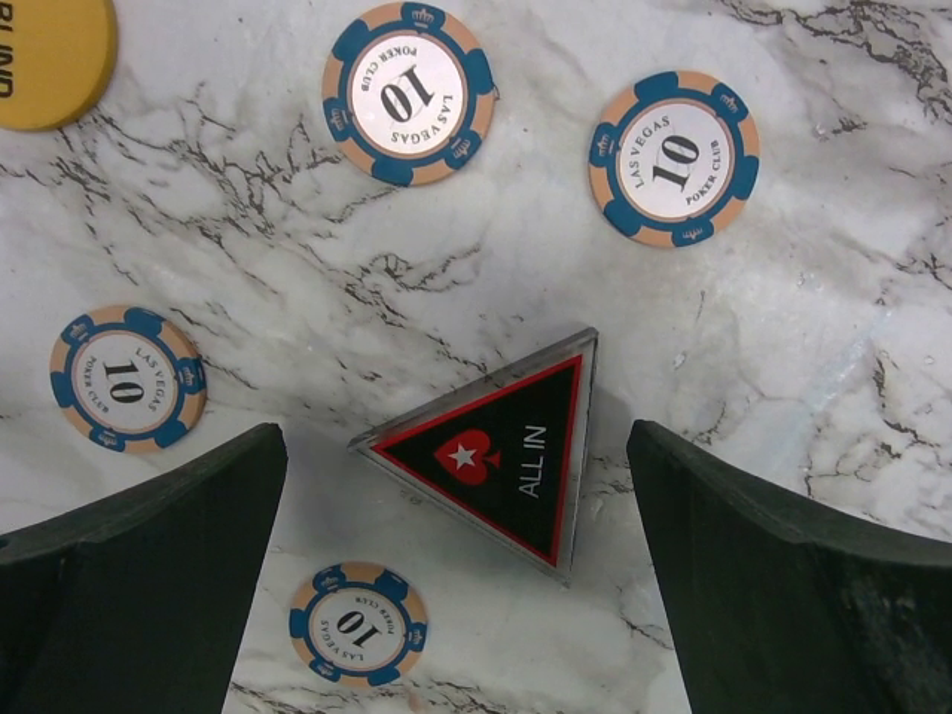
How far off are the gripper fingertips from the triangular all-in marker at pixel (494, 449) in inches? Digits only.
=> 0.4
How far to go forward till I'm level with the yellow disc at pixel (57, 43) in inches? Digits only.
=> 2.4
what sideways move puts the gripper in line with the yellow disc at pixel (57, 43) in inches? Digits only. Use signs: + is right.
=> -3.6
